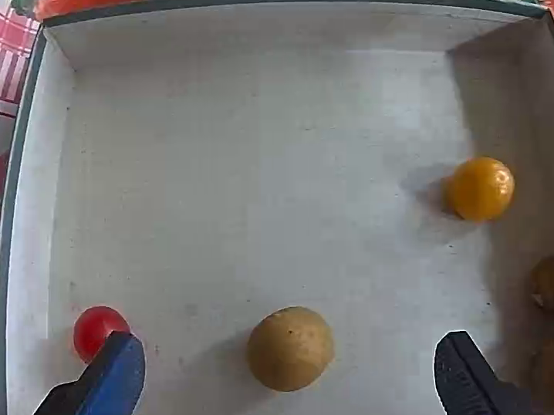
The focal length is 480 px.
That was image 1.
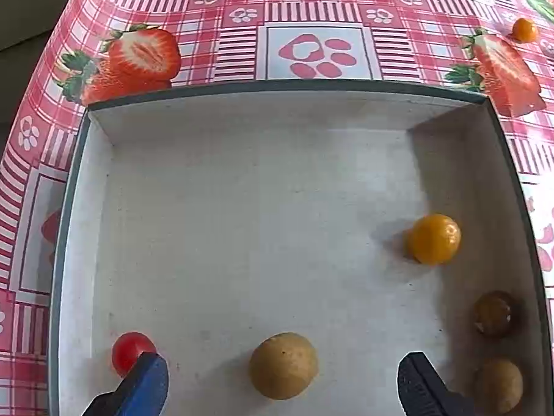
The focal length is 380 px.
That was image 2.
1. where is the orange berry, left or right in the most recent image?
right
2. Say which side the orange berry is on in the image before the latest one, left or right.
right
